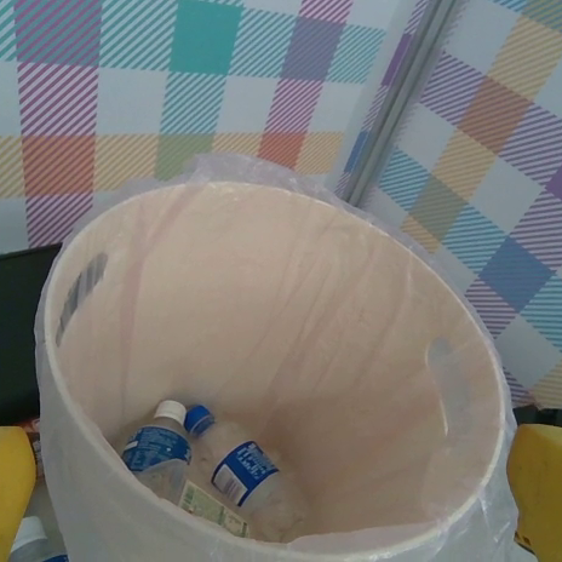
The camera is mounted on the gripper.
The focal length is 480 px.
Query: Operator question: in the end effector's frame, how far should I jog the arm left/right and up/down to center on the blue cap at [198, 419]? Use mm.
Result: 70 mm to the left / 283 mm down
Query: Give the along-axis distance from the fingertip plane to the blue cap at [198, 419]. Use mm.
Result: 310 mm
